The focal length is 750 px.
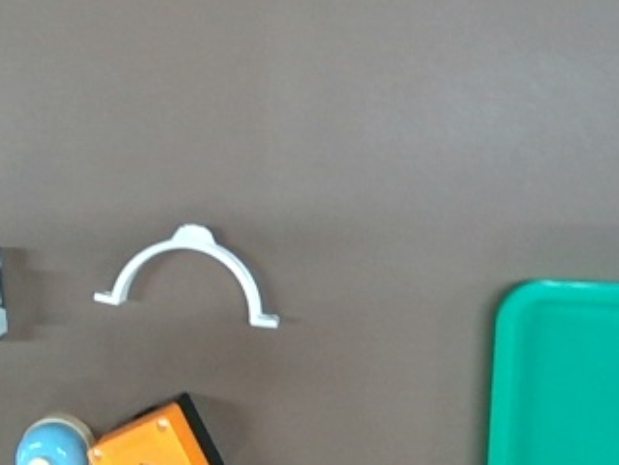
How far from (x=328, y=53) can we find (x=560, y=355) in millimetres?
301

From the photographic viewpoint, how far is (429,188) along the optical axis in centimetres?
59.0

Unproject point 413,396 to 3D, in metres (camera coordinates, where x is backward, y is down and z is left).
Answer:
(-0.608, 0.133, -0.084)

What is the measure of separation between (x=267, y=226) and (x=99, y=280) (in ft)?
0.494

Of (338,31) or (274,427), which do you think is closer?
(338,31)

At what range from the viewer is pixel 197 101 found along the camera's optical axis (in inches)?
23.74

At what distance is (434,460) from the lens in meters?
0.612

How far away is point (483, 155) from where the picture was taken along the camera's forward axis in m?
0.583

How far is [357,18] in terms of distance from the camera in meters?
0.583

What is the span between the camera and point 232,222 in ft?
2.001

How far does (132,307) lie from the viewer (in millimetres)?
627

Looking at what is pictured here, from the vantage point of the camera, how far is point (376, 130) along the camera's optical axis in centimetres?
59.0

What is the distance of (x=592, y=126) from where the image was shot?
572mm

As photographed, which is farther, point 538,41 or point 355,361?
point 355,361

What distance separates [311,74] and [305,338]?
0.700 feet

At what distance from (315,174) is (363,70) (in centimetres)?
9.1

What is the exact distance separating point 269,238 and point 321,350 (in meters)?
0.101

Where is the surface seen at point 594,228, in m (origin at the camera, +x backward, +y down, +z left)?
(-0.579, -0.003, -0.222)

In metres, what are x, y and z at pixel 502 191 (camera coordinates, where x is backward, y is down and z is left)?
(-0.584, -0.032, -0.151)

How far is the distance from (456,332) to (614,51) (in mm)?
249
